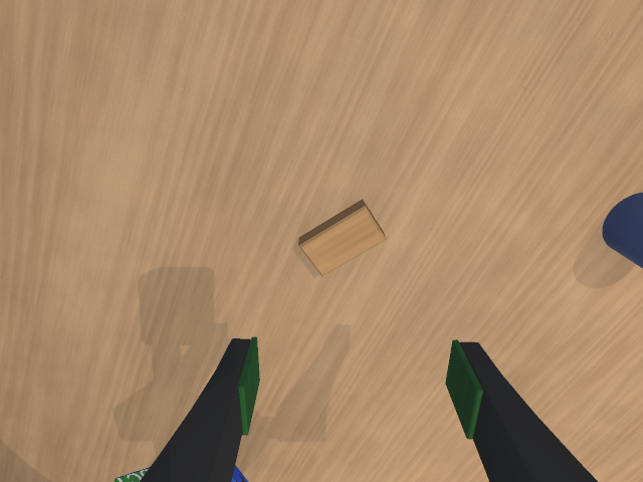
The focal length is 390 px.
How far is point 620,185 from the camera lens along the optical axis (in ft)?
0.639

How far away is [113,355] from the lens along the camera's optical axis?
0.233 meters

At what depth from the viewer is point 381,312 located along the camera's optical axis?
224 mm

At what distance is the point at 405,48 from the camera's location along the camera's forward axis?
167mm

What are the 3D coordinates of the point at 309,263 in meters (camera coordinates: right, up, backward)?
(-0.006, -0.012, -0.210)

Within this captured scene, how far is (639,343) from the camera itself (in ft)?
0.781

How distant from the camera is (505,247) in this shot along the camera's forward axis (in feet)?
0.683

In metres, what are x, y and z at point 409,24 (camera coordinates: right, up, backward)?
(0.036, 0.090, -0.163)

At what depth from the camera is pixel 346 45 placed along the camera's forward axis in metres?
0.166

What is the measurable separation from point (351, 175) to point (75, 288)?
160mm

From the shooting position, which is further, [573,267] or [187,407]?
[187,407]

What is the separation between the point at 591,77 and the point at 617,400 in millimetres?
209

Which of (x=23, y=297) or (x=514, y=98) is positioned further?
(x=23, y=297)

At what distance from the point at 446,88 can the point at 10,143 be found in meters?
0.198

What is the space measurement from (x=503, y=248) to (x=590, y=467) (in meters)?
0.204

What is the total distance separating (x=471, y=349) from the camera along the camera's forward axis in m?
0.117

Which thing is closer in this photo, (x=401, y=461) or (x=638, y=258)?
(x=638, y=258)
